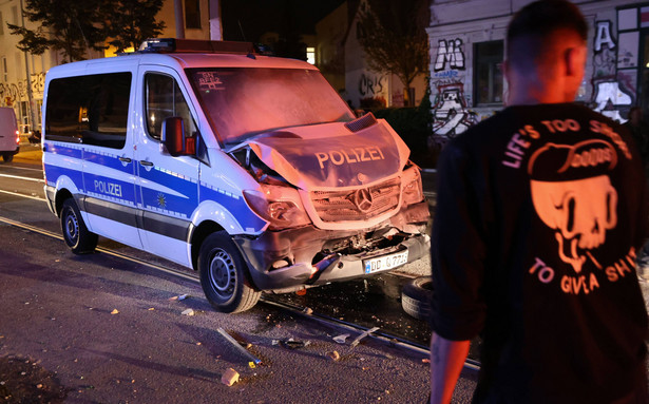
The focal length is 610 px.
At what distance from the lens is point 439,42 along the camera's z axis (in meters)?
22.0

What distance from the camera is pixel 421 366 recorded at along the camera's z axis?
4316 mm

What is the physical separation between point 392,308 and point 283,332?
1.08 metres

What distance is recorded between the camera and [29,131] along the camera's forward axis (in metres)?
47.0

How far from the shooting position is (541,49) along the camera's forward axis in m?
1.65

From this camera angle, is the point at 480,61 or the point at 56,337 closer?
the point at 56,337

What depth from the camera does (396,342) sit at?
4727 mm

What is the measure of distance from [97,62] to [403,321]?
4.65 m

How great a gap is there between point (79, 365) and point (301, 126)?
289cm

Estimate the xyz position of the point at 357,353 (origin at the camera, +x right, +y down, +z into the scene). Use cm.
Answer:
(24, 113, 458)

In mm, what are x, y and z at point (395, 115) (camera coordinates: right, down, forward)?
(2839, -3474, 24609)

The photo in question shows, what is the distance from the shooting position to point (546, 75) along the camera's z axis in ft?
5.44

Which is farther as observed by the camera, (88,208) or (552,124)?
(88,208)

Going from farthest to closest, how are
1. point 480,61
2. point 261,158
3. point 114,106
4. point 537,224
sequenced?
point 480,61
point 114,106
point 261,158
point 537,224

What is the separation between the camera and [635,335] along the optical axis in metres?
1.70

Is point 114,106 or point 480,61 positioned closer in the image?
point 114,106

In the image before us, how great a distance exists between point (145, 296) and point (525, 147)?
520 centimetres

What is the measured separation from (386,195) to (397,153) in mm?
463

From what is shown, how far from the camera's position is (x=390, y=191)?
549 centimetres

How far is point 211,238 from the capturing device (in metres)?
5.45

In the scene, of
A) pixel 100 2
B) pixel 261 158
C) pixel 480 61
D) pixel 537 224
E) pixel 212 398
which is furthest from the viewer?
pixel 100 2

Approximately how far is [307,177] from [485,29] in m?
17.4

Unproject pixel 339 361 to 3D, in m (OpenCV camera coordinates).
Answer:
(0.11, 1.16, 4.46)
